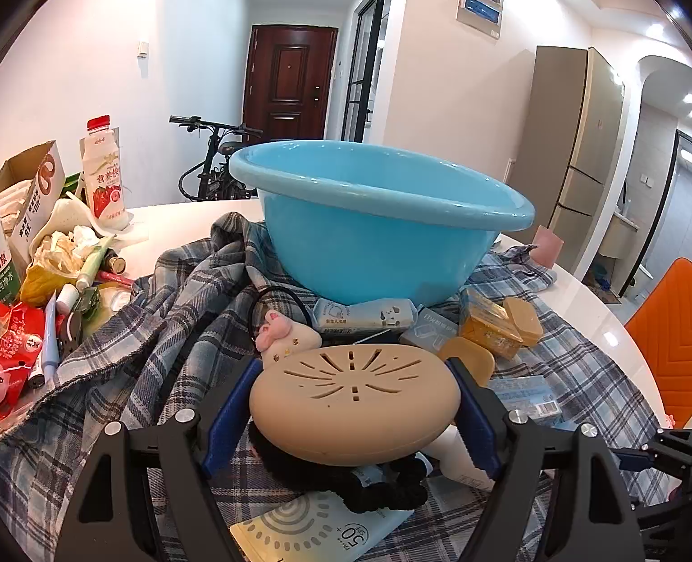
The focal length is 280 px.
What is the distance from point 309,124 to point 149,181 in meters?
2.922

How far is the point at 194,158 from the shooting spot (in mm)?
1706

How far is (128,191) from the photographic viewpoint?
904 millimetres

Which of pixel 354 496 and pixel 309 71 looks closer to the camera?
pixel 354 496

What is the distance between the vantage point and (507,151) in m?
1.468

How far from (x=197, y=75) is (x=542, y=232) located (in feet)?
7.191

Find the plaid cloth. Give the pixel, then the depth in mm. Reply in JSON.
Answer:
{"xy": [138, 345], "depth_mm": 136}

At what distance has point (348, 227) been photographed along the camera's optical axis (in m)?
0.173

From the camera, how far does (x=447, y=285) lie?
22.4cm

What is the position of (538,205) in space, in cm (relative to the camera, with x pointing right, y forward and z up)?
(118.0, 135.9, 47.4)

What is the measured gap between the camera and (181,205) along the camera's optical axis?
0.424 meters

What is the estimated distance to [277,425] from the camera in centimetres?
7.0

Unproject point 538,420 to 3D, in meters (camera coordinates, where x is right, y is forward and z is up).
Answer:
(0.137, 0.143, -0.099)

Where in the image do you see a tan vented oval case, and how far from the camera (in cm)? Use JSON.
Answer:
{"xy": [354, 401], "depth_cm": 7.4}

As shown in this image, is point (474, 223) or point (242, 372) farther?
point (474, 223)

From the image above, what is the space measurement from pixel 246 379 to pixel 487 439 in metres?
0.084

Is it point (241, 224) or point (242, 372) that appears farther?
point (241, 224)

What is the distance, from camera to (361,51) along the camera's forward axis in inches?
78.00

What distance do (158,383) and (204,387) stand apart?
0.029 metres
